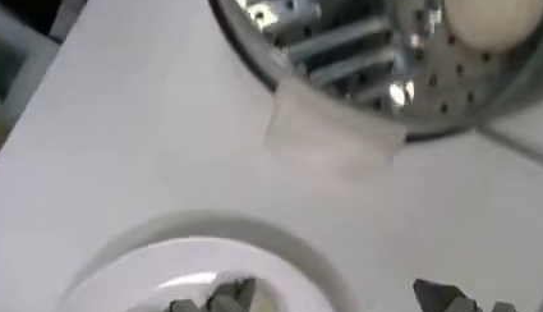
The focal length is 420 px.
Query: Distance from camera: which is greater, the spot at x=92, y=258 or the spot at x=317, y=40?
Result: spot at x=92, y=258
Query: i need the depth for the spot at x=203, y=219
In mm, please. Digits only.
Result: 438
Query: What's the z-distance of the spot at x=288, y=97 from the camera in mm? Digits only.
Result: 249
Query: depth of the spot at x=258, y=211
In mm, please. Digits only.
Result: 441
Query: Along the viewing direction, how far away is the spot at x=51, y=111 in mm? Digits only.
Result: 445
